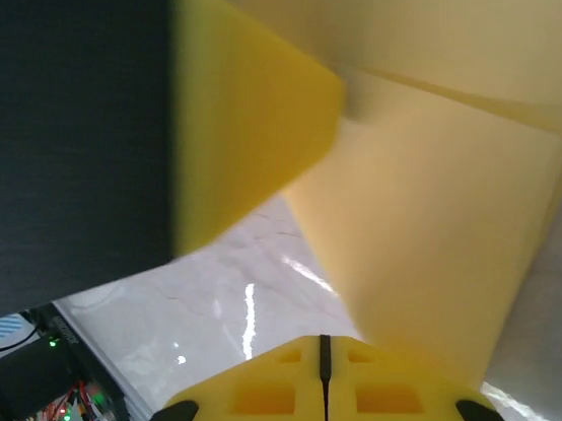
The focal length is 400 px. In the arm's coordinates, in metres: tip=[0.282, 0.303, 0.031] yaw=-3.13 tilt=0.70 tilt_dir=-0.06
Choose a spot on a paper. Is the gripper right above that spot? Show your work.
Paper: at (457, 216)
Spot straight below the gripper: (366, 321)
Gap right in the image ≈ 0.019 m
Gap up in the image ≈ 0.036 m
Image right, in the arm's axes = (cos(yaw), sin(yaw)) = (cos(-3.13), sin(-3.13)) = (-1.000, -0.012)
Image up, in the arm's axes = (-sin(yaw), cos(yaw)) = (0.012, -1.000)
Move = gap right · image right + gap up · image up = 0.019 · (-1.000, -0.012) + 0.036 · (0.012, -1.000) = (-0.019, -0.036) m
New position = tip + move = (0.282, 0.303) + (-0.019, -0.036) = (0.263, 0.267) m
Length of the move = √((-0.019)² + (-0.036)²) = 0.041 m
Lined up (within 0.02 m)? 0.041 ≥ 0.02, so no
